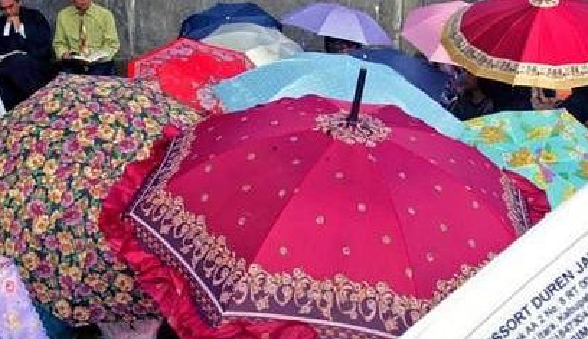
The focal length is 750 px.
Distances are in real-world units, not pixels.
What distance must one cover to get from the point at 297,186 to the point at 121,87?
140cm

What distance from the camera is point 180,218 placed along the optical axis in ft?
6.92

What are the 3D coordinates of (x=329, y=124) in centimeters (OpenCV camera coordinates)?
(10, -13, 219)

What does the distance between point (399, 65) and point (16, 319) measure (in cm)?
384

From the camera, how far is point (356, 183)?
2.01 meters

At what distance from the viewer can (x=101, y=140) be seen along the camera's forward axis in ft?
9.41

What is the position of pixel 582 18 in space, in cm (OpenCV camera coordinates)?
(155, -81, 412)

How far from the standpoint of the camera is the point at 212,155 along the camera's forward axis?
2226 mm

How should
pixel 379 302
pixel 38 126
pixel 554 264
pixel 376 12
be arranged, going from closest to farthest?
pixel 554 264
pixel 379 302
pixel 38 126
pixel 376 12

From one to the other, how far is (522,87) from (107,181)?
9.09 feet

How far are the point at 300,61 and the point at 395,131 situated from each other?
1.57 m

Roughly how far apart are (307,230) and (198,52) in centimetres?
293

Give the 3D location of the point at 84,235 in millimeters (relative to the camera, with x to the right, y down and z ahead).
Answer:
(-796, 252, 2809)

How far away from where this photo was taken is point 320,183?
2003 millimetres

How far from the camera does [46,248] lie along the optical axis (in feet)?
9.32

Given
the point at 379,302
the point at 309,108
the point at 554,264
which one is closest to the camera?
the point at 554,264

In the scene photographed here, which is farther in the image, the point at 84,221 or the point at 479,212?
the point at 84,221

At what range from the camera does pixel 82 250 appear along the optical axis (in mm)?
2824

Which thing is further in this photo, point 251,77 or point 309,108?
point 251,77

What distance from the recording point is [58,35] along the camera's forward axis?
7418 mm

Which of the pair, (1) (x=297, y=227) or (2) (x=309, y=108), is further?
(2) (x=309, y=108)

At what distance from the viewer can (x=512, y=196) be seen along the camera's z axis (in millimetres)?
2365

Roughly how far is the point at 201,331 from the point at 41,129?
1.44 metres
